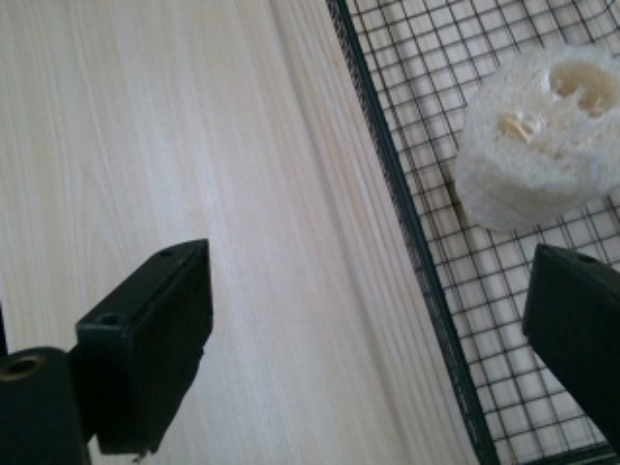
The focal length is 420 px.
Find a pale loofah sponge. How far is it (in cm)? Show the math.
Location: (555, 140)
Edges: (511, 62), (582, 204)
Span in pixels = √((582 − 511)² + (204 − 62)²) = 159 px
True span ≈ 6.0 cm
Depth = focal length × true span ÷ span in pixels = 420 × 6.0 ÷ 159 = 15.8 cm
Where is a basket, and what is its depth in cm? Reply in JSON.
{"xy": [423, 45], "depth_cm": 24.7}
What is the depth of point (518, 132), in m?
0.150
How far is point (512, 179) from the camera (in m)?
0.148
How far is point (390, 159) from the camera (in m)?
0.155
